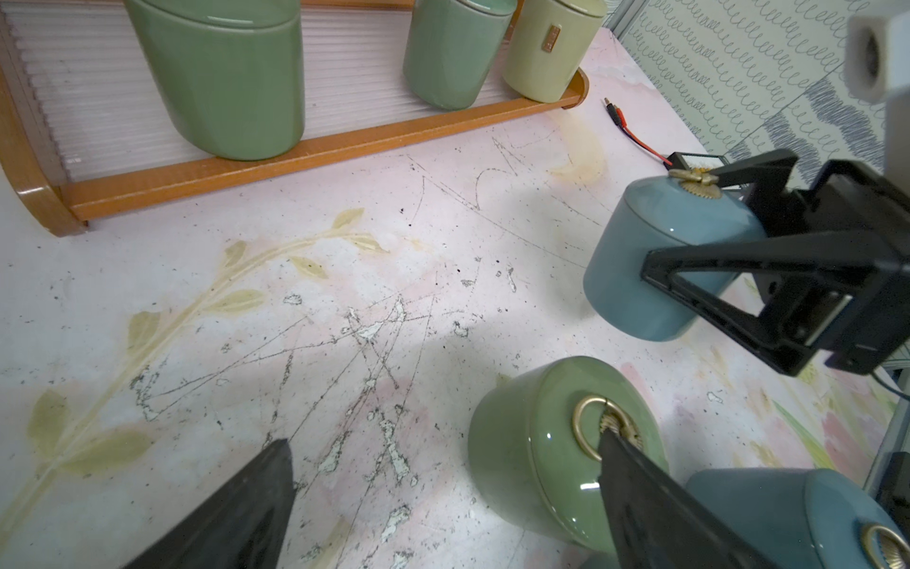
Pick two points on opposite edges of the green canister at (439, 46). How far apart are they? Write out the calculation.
Real span ~ 7.6 cm
Endpoints: (407, 41), (494, 57)
Span in the image = sqrt((494 - 407)**2 + (57 - 41)**2) = 88 px
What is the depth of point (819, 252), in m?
0.130
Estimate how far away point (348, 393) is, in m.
0.185
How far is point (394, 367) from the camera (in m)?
0.201
